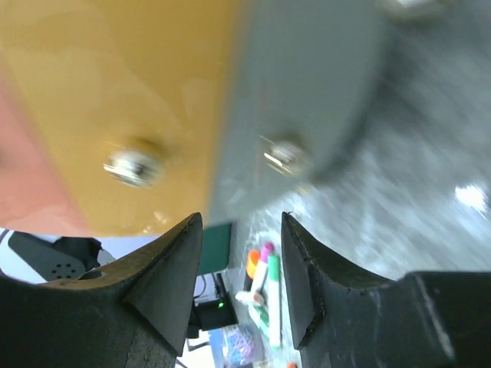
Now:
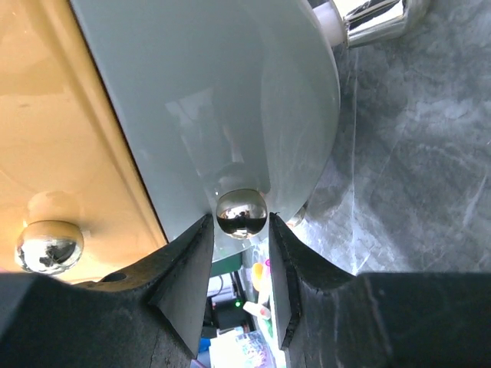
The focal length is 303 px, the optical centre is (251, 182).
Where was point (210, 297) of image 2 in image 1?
[193, 298]
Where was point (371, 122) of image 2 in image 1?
[391, 85]
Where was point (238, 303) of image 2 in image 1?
[221, 304]
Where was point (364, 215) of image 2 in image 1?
[380, 165]
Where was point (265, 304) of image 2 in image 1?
[258, 290]
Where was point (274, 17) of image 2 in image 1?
out of view
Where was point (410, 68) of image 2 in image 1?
[428, 37]
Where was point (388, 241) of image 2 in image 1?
[402, 179]
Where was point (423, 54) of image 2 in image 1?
[439, 25]
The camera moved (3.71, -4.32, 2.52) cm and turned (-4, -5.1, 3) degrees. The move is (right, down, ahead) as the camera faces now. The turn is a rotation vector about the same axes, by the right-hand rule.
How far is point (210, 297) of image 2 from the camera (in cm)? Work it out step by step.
Same point in image 1: (193, 298)
Lens distortion: small
Without the rotation = (193, 298) rotated by (4, 5.1, -3) degrees = (227, 275)
Shift in y = 275 - 297 = -22 px
Pixels from centre = 275 - 182 = 93 px
Depth = (focal length · move down - pixels from centre · move ahead) / shift = (303 · (-4.32) - 93 · 2.52) / (-22) = (-1308.96 - 234.36) / (-22) = -1543.32 / (-22) = 70.2 cm
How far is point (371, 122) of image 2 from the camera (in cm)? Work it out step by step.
Same point in image 1: (391, 85)
Lens distortion: small
Without the rotation = (391, 85) rotated by (4, 5.1, -3) degrees = (423, 47)
Shift in y = 47 - 122 = -75 px
Pixels from centre = 47 - 182 = -135 px
Depth = (focal length · move down - pixels from centre · move ahead) / shift = (303 · (-4.32) - (-135) · 2.52) / (-75) = (-1308.96 - (-340.2)) / (-75) = -968.76 / (-75) = 12.9 cm
